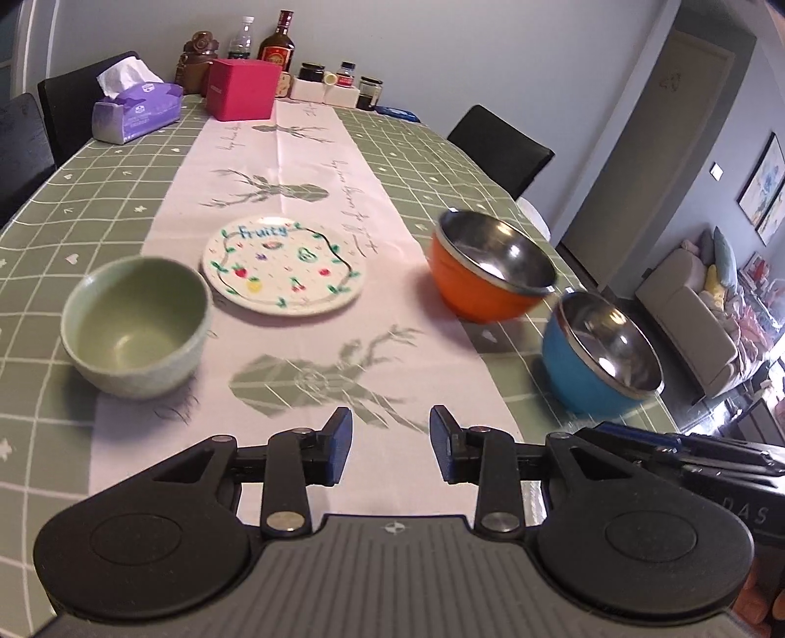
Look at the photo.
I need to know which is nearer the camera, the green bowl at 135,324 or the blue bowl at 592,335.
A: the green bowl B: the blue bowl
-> A
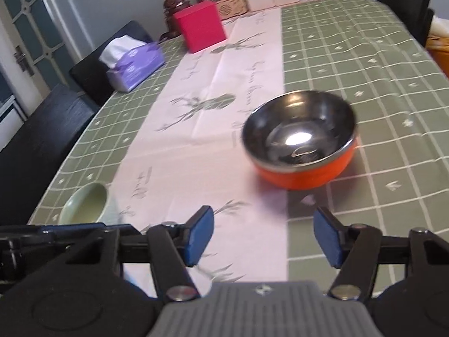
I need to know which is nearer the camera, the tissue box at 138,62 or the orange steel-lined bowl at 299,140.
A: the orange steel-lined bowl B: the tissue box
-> A
